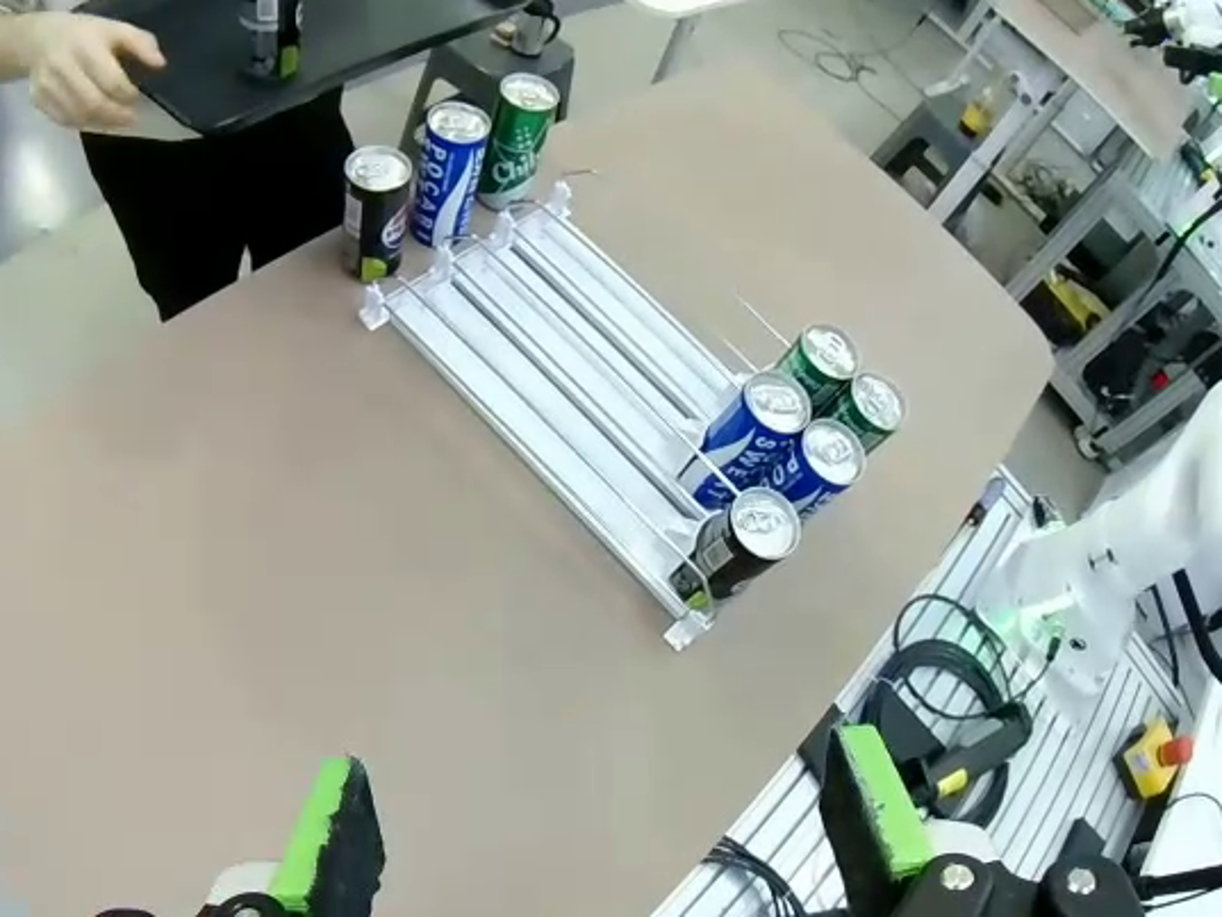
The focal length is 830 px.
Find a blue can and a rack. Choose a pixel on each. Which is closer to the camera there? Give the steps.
Blue can: pixel (824, 463), depth ≈ 54.4 cm
Rack: pixel (601, 390), depth ≈ 69.1 cm
Comparison: 54.4 < 69.1
Closer to the camera: blue can
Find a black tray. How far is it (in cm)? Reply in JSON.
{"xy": [381, 12], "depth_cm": 66.0}
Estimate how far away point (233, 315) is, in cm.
64.3
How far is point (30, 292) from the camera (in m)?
1.550
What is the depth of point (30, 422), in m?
0.565
